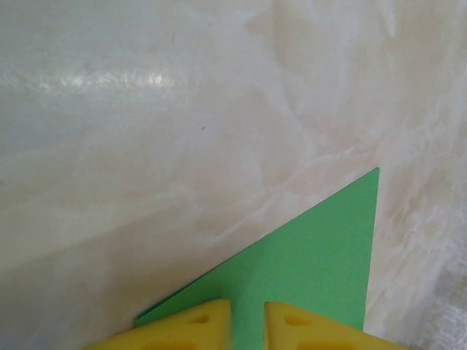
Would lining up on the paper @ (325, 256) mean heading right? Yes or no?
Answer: Yes.
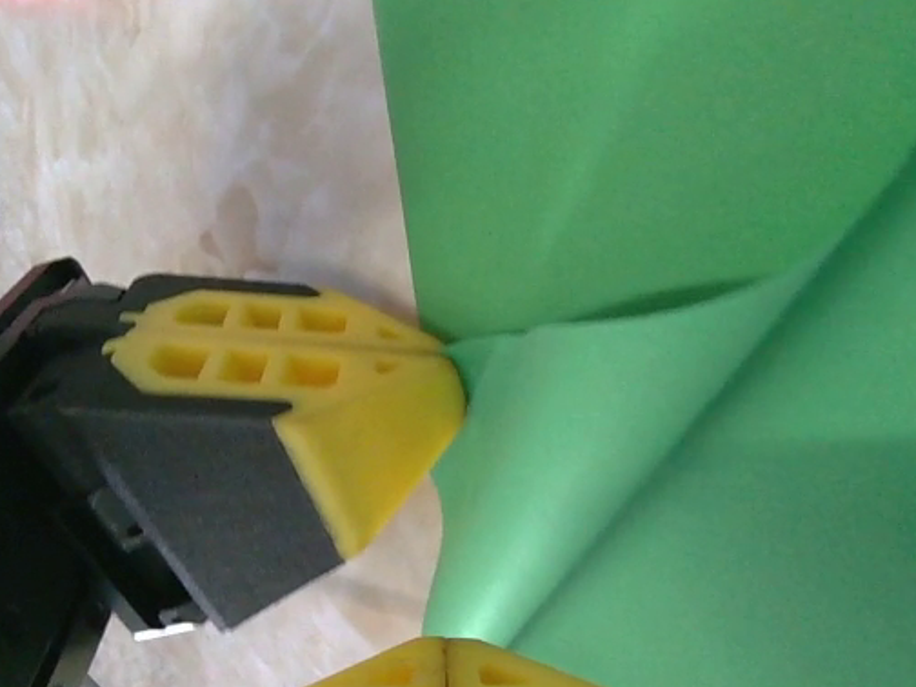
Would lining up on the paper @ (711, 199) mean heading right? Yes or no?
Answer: Yes.
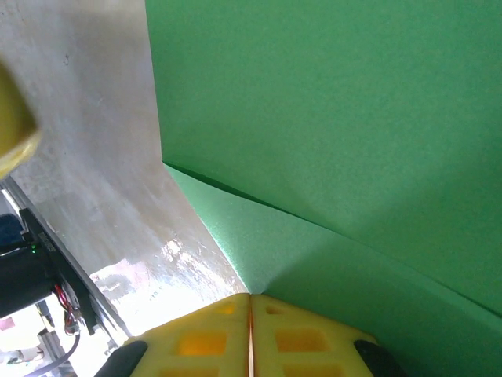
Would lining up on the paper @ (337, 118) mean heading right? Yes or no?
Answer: Yes.
